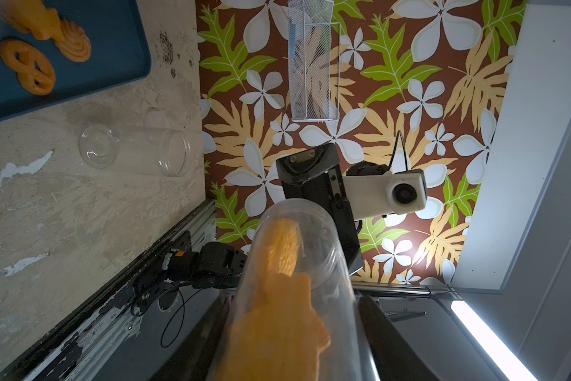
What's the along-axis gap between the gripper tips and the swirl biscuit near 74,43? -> Approx. 236 millimetres.
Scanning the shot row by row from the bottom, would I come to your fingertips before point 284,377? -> No.
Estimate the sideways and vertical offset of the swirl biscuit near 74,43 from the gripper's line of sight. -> Left 261 millimetres, then up 117 millimetres.
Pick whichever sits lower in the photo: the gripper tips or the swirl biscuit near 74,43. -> The gripper tips.
